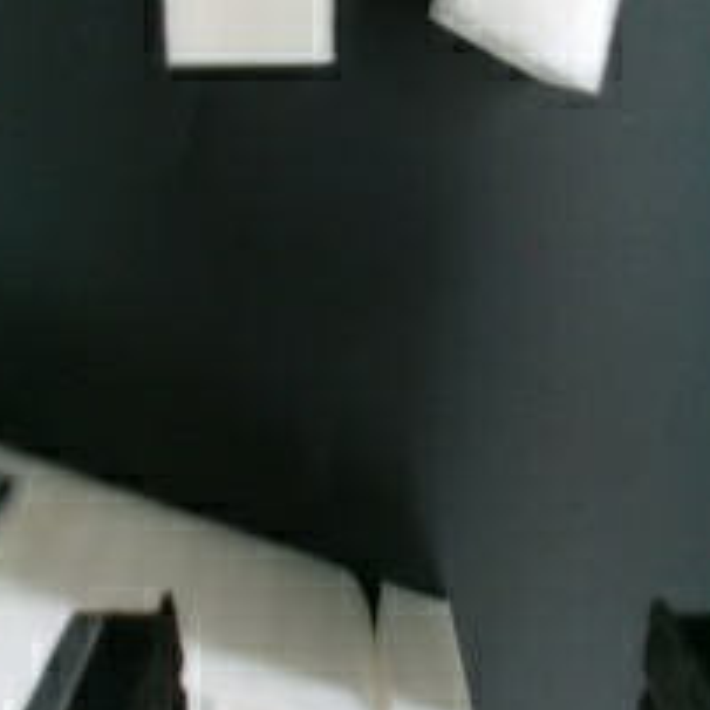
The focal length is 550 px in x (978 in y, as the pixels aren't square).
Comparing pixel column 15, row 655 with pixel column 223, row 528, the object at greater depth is pixel column 223, row 528.
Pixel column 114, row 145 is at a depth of 0.14 meters.
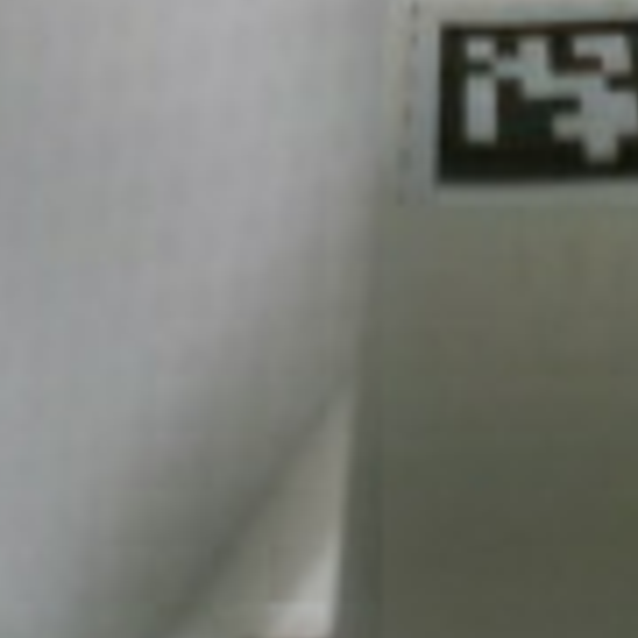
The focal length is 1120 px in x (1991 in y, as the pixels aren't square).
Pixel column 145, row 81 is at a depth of 0.18 meters.
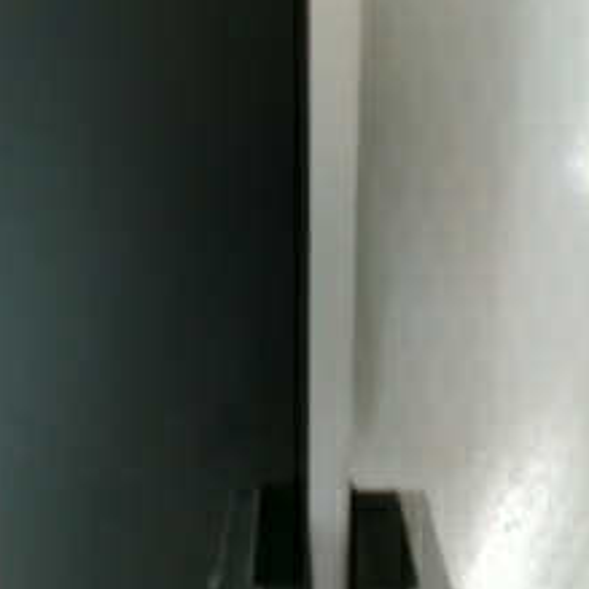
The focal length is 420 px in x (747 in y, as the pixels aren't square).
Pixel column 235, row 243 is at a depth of 0.10 meters.
